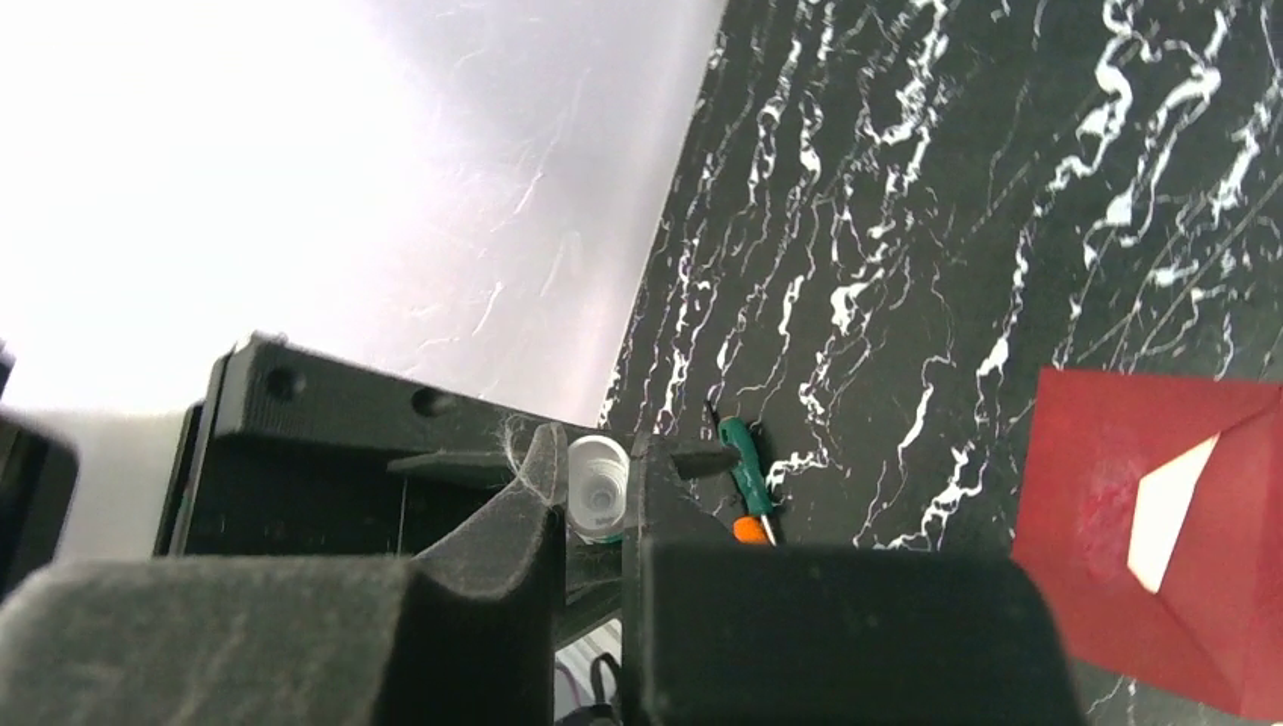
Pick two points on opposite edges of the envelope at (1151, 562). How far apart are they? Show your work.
Physical size ~ 16.3 cm
Endpoints: (1146, 680), (1159, 377)
Apparent size = sqrt((1159 - 1146)**2 + (680 - 377)**2) = 303 px
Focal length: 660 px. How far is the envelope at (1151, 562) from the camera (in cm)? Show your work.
Distance = focal length * physical size / apparent size = 660 * 16.3 / 303 = 35.5 cm
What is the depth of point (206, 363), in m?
0.535
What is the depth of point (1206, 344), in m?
0.349
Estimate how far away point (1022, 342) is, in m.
0.419
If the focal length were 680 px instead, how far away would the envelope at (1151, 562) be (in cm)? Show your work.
Distance = focal length * physical size / apparent size = 680 * 16.3 / 303 = 36.6 cm
